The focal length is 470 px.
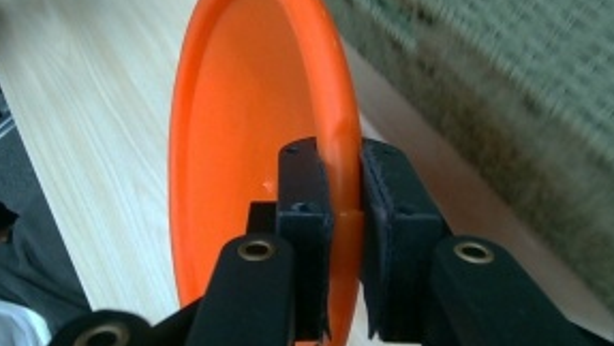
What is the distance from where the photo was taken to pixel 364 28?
0.850ft

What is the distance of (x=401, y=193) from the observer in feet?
0.263

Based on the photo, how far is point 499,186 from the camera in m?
0.245

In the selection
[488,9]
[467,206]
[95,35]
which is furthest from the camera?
[95,35]

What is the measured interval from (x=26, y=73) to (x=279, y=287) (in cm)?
43.0

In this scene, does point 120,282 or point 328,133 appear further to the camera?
point 120,282

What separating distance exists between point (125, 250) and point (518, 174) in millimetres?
250

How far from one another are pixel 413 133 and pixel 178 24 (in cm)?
20.8

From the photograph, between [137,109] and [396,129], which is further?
[137,109]

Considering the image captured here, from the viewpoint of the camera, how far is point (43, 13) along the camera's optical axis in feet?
1.366

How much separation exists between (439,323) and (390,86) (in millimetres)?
237

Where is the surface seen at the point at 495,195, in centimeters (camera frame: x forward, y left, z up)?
(25.7, -10.2, -1.2)

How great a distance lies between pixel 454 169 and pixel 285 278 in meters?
0.220

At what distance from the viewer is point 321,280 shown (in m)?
0.079

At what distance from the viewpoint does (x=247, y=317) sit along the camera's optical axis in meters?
0.058

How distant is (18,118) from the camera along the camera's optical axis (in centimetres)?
38.7

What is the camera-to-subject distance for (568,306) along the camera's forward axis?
0.769 ft

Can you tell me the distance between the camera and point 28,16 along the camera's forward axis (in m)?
0.422

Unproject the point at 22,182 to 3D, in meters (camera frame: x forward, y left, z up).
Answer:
(1.344, 0.842, -0.029)

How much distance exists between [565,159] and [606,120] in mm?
113

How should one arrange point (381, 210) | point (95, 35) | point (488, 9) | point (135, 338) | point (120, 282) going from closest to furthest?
point (135, 338) → point (381, 210) → point (488, 9) → point (120, 282) → point (95, 35)

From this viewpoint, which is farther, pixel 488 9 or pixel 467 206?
pixel 488 9

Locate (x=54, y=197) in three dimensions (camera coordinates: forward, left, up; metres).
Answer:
(0.350, 0.194, -0.019)
